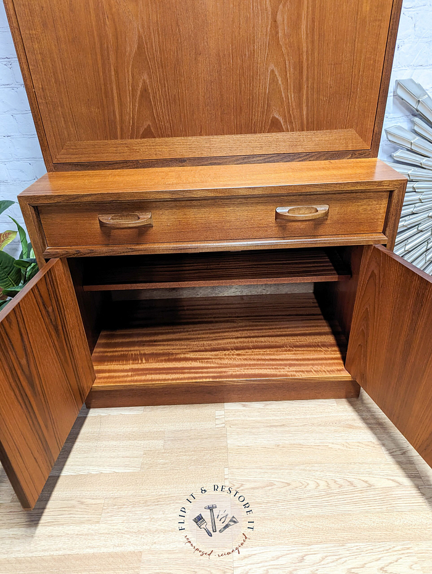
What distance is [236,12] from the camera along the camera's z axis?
926 mm

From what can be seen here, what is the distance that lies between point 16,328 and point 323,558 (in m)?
0.82

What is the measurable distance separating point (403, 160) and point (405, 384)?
826 millimetres

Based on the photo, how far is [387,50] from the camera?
960 mm

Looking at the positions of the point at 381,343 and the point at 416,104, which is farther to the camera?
the point at 416,104

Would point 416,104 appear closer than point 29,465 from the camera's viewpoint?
No

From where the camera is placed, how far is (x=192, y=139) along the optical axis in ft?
3.45

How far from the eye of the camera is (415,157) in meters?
1.30

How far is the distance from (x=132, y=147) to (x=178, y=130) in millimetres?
136

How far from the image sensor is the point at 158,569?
2.65 ft

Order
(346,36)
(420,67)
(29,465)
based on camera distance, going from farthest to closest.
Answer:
1. (420,67)
2. (346,36)
3. (29,465)

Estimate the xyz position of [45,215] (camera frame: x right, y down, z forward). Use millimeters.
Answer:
(-436, -182, 962)

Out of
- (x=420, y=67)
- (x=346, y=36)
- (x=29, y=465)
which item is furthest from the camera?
(x=420, y=67)

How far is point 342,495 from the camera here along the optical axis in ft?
3.08

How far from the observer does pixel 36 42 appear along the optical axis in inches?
37.1

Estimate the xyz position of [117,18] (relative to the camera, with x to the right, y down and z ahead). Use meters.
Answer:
(-0.24, -0.66, 0.92)

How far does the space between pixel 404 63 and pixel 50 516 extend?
5.52 ft

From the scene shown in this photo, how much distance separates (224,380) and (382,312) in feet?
1.64

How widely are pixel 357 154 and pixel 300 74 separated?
0.88ft

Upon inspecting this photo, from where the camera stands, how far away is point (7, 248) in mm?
1541

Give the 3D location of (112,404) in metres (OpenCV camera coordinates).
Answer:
(-0.33, 0.38, 1.22)

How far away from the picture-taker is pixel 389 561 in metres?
0.80

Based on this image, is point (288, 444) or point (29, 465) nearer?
point (29, 465)
